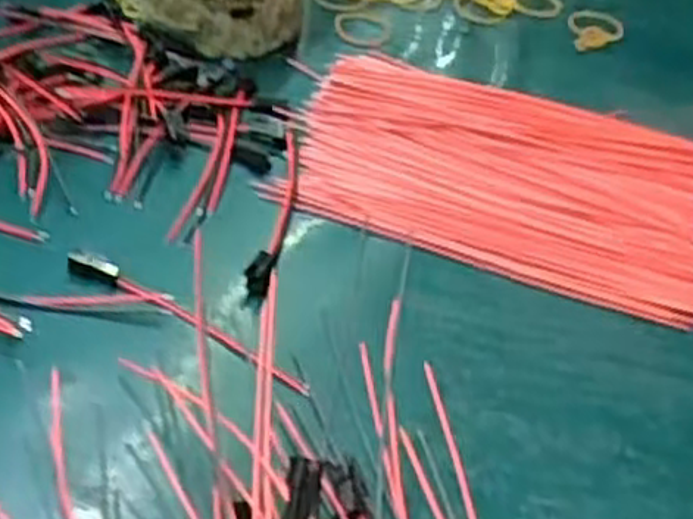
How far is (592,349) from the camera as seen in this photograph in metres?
0.390

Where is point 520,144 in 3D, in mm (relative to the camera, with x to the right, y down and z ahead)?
(77, -51, 469)

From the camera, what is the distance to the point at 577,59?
562mm

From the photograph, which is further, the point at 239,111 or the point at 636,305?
the point at 239,111

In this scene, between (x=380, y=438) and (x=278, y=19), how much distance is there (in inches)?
10.03

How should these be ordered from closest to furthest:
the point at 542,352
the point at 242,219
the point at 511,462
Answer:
the point at 511,462
the point at 542,352
the point at 242,219

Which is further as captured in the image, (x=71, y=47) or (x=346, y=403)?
(x=71, y=47)

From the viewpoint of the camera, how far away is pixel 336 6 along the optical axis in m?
0.585

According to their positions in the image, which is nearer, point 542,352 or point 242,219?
point 542,352

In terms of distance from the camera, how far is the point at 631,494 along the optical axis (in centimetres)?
33.8

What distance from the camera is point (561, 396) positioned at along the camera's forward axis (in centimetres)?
37.0

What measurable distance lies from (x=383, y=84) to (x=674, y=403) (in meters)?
0.205

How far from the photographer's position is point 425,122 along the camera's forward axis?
18.69 inches

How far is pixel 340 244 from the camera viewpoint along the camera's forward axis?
1.368 ft

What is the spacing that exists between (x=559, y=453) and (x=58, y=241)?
0.656 ft

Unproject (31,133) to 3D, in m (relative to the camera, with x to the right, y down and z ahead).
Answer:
(-0.130, -0.052, 0.430)

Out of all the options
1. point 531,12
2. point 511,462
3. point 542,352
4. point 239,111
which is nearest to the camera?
point 511,462

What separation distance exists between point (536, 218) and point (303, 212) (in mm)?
97

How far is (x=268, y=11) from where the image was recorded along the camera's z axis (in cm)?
51.2

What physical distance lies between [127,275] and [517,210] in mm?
166

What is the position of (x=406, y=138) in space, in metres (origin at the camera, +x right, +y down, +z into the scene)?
(0.027, -0.054, 0.470)

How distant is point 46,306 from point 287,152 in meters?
0.135

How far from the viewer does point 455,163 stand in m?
0.461
